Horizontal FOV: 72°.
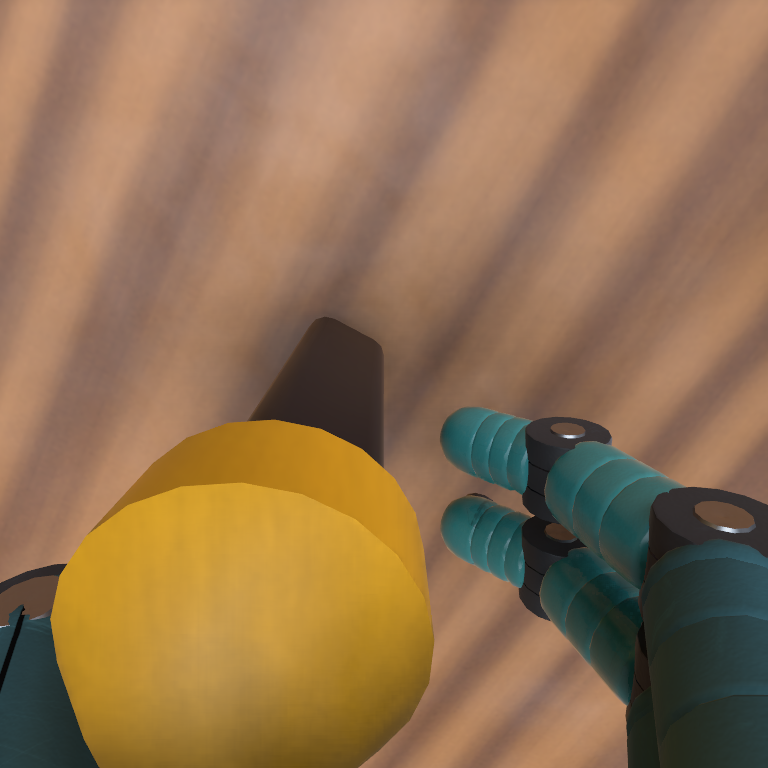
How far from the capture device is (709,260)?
140 millimetres

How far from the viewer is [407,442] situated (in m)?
0.156

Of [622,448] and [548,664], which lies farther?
[548,664]

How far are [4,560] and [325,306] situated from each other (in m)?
0.135

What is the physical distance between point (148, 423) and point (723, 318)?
6.54 inches

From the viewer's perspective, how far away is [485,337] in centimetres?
14.7

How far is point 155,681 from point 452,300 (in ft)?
0.391

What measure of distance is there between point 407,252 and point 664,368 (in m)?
0.080

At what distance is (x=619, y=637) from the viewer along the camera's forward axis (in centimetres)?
8.6

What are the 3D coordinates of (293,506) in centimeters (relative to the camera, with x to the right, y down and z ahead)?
(-0.8, 1.0, 4.4)

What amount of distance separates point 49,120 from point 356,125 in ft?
0.249

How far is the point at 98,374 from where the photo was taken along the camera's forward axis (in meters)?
0.150

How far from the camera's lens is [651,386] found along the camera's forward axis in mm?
151

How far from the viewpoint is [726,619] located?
5.4cm

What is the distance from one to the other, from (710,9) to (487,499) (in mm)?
126

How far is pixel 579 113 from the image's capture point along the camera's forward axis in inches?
5.08

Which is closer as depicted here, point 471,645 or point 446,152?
point 446,152

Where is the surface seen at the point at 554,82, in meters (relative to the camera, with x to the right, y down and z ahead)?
(0.041, -0.073, 0.127)

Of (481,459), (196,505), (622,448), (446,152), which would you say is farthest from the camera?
(622,448)

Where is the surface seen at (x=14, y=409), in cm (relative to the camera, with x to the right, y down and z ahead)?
(-10.8, 0.7, 15.3)

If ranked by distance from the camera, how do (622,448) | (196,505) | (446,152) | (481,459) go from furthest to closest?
(622,448)
(446,152)
(481,459)
(196,505)

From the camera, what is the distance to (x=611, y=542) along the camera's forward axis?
0.081 metres

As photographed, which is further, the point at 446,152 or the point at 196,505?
the point at 446,152
